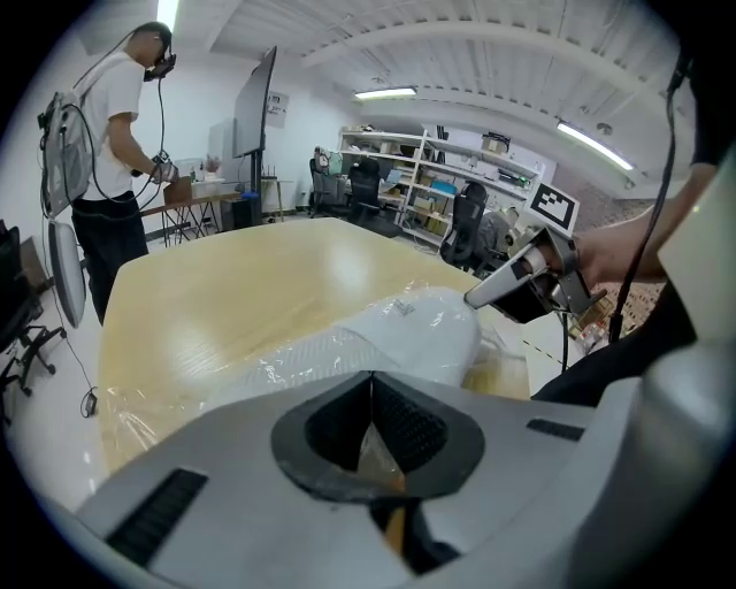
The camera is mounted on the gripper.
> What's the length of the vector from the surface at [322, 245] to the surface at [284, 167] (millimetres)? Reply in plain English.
The segment joining the surface at [322, 245] and the surface at [284, 167] has a length of 3235 mm.
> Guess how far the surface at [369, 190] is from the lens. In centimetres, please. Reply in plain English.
The camera sees the surface at [369, 190] at a depth of 185.7 cm.
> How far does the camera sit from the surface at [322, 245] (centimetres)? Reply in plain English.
The range from the camera to the surface at [322, 245] is 36.0 cm.
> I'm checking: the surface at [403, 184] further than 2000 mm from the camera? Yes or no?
yes
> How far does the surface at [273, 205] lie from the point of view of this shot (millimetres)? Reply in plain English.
The range from the camera to the surface at [273, 205] is 2629 mm.
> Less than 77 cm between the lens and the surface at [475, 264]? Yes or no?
no
